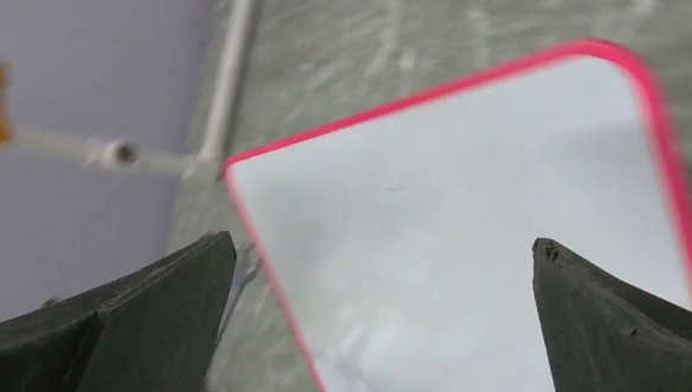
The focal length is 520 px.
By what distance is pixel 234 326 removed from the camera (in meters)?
0.69

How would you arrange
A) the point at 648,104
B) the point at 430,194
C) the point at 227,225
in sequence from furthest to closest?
the point at 227,225 → the point at 430,194 → the point at 648,104

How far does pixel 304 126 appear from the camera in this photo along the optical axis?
0.65m

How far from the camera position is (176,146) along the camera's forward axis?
0.93m

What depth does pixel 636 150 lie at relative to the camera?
186mm

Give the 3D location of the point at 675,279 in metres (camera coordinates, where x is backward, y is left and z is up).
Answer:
(-0.193, -0.130, -0.033)

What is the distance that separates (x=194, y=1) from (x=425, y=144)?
801mm

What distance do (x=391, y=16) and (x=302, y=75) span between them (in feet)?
0.53

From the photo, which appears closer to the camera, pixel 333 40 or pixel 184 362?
pixel 184 362

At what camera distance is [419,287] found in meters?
0.32

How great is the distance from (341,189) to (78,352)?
0.25m

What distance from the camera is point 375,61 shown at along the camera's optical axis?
1.856 feet

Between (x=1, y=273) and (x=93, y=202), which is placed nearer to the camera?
(x=1, y=273)

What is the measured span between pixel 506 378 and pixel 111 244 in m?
0.75

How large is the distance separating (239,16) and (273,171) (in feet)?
1.56

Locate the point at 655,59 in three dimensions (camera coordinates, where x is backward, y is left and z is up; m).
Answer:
(-0.336, -0.213, 0.094)

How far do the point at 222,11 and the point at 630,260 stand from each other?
825 mm

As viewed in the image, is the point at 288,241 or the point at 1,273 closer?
the point at 288,241

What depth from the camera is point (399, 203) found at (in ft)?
0.98

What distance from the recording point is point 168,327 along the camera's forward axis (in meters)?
0.11

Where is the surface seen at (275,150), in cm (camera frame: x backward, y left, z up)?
(-37.4, 4.8, 3.2)

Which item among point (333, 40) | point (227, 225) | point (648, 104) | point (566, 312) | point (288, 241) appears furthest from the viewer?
point (227, 225)

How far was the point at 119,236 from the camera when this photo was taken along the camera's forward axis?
0.89 metres
